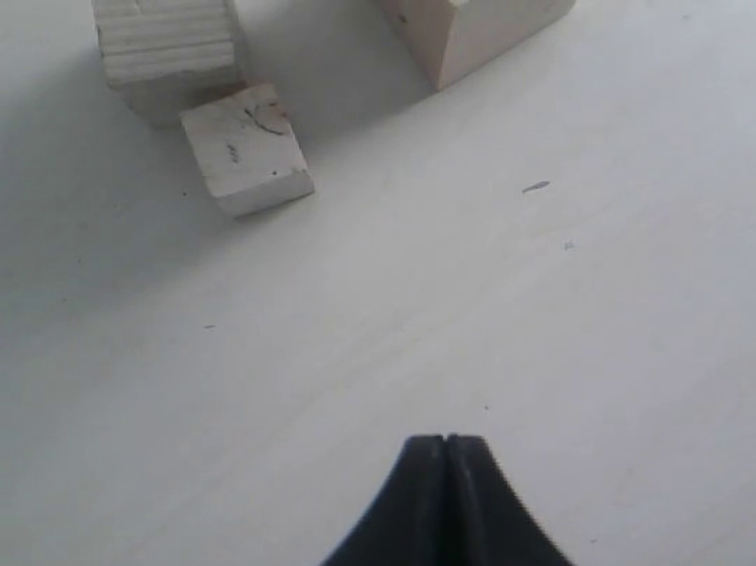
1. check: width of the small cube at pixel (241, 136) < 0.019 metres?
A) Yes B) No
B) No
